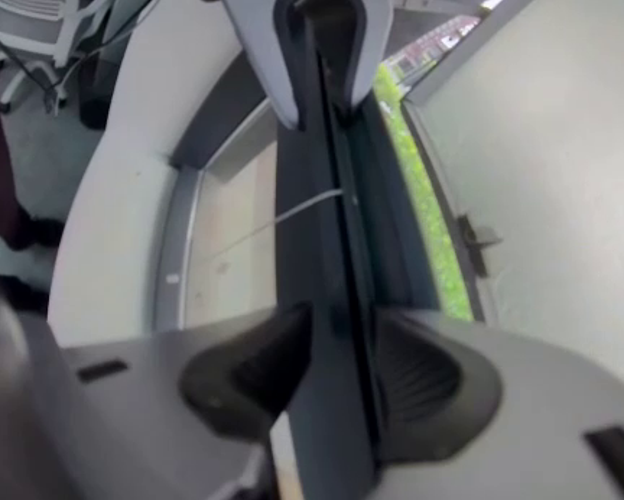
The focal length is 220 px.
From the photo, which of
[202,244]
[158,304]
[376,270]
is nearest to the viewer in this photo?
[376,270]

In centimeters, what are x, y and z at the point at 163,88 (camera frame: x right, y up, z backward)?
(-41.8, 40.1, -43.1)

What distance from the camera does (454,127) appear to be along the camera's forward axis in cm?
35.4

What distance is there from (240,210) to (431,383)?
2.555 feet

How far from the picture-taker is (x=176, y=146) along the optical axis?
2.132 ft

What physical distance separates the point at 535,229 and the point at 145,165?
1.057 metres

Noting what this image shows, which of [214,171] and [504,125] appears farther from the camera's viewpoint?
[214,171]

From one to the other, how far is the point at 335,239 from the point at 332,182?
38 millimetres

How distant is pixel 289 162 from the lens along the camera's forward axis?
0.191 meters

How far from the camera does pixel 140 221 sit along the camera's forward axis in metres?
0.613

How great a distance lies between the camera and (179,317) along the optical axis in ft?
2.032

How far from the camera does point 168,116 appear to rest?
0.524 metres

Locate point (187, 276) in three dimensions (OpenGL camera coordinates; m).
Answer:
(-0.400, -0.097, -0.679)

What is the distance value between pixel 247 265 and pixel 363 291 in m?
0.599

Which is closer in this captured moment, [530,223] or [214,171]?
[530,223]

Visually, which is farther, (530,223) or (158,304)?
(158,304)

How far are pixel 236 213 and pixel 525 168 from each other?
2.686ft

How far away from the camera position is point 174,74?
396mm

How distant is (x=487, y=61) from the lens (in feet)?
0.829

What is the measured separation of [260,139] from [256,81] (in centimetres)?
20.4

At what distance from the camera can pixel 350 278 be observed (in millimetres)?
126

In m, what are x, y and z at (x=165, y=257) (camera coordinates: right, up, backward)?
(-0.459, -0.041, -0.641)

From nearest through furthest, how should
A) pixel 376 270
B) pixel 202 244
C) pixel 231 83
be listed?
pixel 376 270 < pixel 231 83 < pixel 202 244
